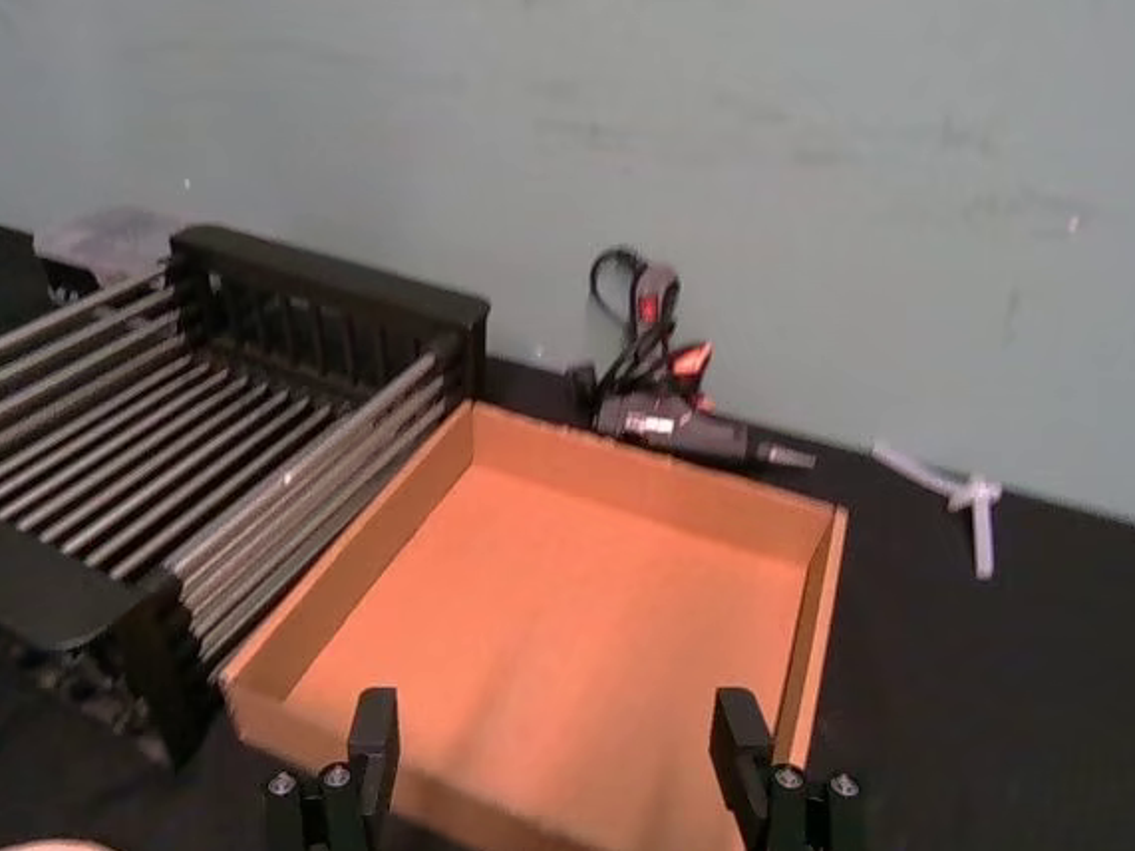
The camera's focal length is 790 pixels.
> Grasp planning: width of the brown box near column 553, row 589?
20.2 centimetres
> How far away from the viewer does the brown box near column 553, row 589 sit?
37.3 centimetres
